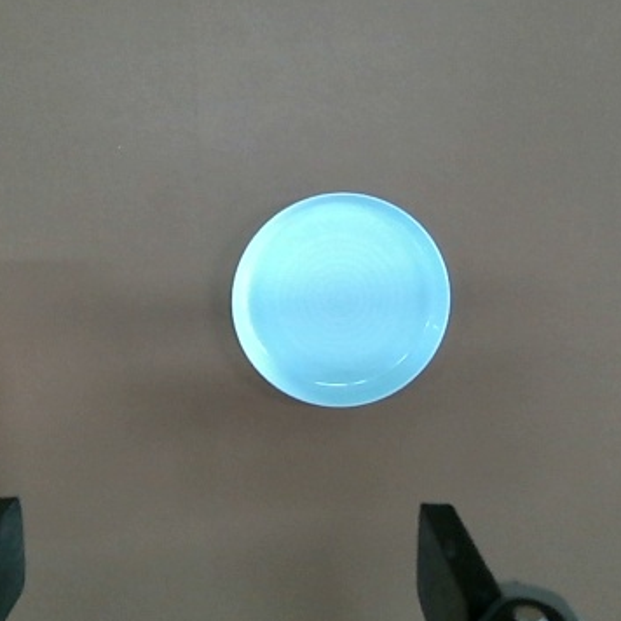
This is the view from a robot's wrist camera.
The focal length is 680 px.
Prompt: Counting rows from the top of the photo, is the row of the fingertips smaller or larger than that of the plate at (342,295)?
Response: larger

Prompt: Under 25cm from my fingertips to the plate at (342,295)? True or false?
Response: false

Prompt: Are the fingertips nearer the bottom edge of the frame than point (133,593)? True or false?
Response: false

